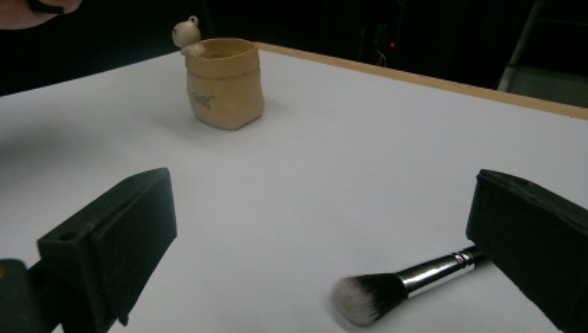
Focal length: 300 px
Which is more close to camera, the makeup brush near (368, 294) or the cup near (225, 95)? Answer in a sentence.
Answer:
When the makeup brush near (368, 294) and the cup near (225, 95) are compared by distance to the camera, the closer is the makeup brush.
